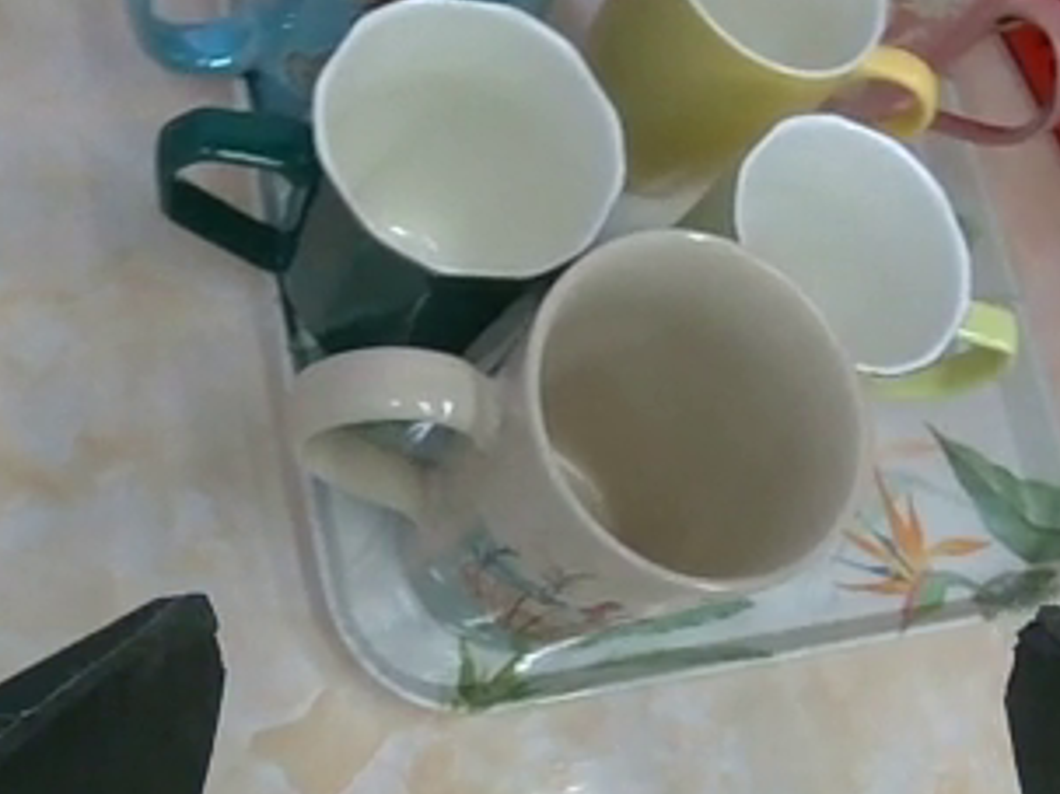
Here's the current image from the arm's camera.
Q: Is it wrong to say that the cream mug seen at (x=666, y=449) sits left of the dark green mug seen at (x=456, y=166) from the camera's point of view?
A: yes
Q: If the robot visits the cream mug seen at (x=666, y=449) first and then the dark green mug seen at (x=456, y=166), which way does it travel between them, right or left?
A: left
